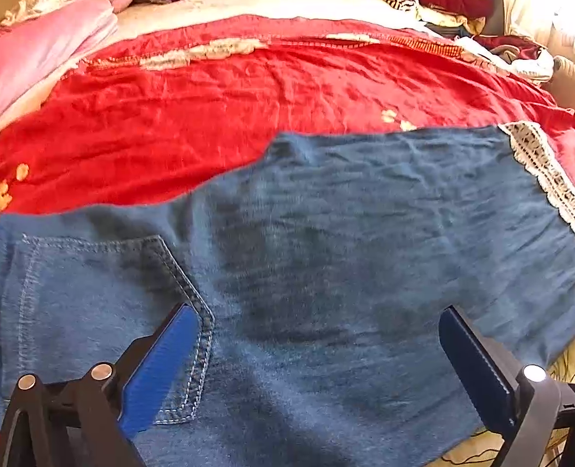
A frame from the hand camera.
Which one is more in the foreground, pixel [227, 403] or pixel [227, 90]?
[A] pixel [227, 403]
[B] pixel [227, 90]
A

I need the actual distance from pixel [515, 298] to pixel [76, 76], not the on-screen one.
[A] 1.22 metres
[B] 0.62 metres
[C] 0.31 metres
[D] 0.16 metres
B

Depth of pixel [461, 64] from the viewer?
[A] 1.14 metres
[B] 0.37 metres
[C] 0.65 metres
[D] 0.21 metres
B

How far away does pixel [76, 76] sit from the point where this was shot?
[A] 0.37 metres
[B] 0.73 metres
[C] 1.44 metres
A

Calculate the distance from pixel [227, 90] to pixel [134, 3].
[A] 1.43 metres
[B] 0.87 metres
A

